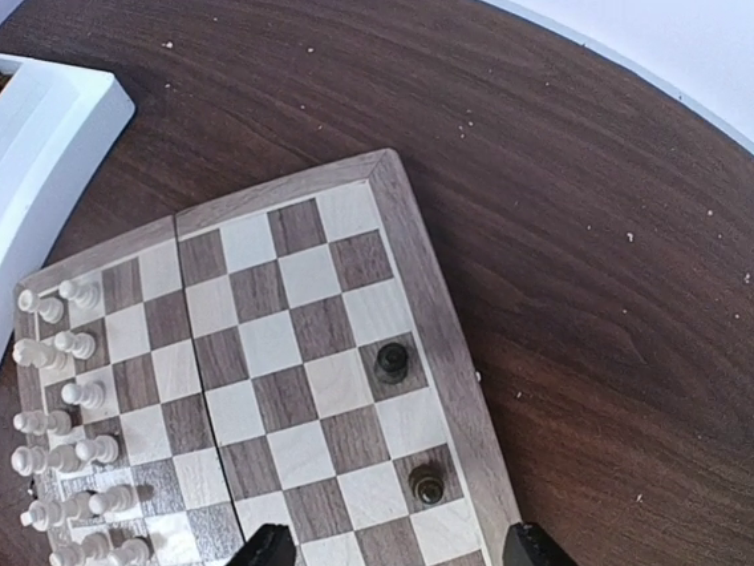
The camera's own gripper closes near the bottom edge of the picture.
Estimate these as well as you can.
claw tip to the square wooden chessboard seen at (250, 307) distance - 7 inches.
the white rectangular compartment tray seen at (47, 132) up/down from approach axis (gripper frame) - Up: 4 inches.
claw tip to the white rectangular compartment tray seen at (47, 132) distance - 17 inches.
